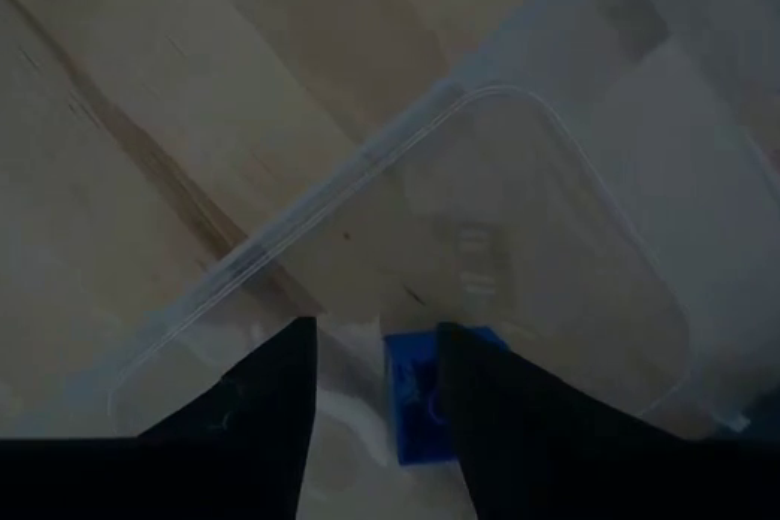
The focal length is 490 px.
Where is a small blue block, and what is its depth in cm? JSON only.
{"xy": [423, 416], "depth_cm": 14.3}
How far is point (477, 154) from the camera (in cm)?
14.8
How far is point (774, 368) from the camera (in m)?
0.16
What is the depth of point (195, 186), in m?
0.15
